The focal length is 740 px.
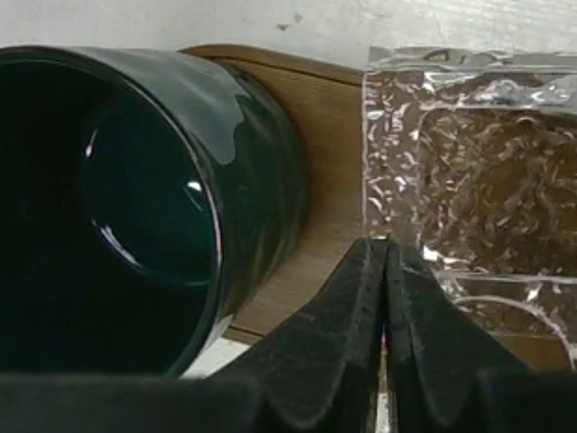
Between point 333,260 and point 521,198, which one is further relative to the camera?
point 333,260

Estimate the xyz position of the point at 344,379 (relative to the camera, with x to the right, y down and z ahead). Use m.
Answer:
(0.006, 0.018, 0.082)

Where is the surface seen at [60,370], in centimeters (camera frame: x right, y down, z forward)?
(-5.6, 3.8, 19.7)

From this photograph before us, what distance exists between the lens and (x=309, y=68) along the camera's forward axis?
237 mm

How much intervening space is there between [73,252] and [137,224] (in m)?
0.025

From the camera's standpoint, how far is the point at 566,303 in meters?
0.145

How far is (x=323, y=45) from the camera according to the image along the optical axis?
0.854 feet

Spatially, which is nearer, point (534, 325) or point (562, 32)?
point (534, 325)

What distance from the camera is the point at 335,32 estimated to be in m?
0.258

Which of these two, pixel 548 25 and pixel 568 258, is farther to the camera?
pixel 548 25

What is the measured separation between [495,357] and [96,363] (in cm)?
13.9

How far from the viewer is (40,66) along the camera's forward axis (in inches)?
6.79

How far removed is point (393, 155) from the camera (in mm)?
147

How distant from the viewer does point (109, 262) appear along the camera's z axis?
0.827 ft

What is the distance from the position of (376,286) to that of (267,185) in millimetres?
83

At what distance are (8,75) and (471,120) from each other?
10.9cm

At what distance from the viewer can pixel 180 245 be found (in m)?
0.261

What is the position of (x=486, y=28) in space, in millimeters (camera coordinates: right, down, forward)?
(68, -64, 243)

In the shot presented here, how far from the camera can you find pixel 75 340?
0.692 ft

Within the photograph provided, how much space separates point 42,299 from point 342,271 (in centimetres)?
12.5

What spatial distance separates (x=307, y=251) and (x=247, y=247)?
7.5cm

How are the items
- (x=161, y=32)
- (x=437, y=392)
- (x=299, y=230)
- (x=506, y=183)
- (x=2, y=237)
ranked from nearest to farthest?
(x=437, y=392), (x=506, y=183), (x=2, y=237), (x=299, y=230), (x=161, y=32)

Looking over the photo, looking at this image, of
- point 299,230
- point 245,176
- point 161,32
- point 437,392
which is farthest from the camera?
point 161,32
